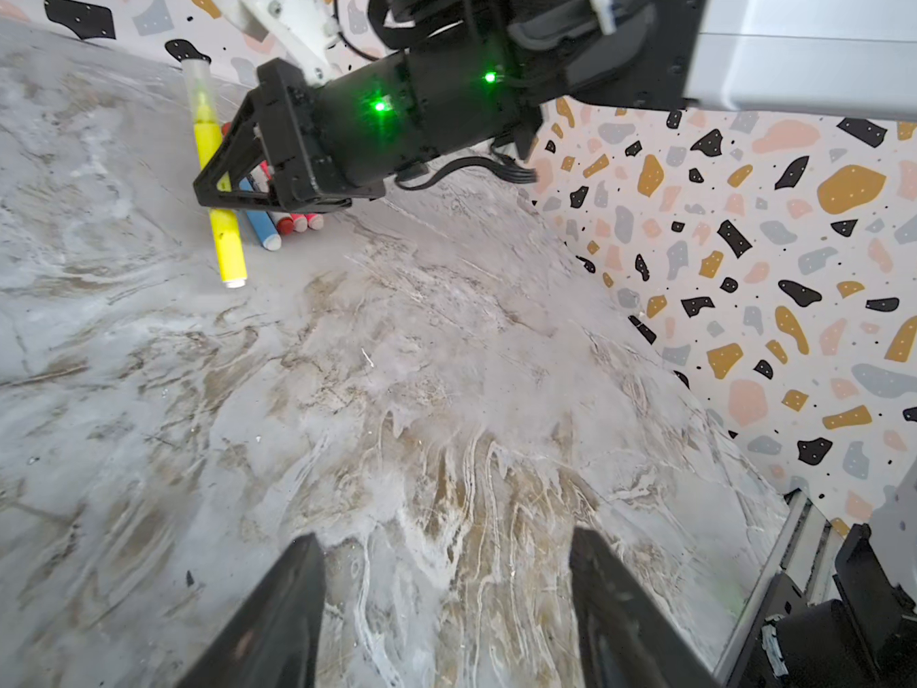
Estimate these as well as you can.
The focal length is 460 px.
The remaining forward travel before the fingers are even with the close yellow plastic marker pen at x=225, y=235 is 0.232 m.
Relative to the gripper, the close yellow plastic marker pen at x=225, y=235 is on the left.
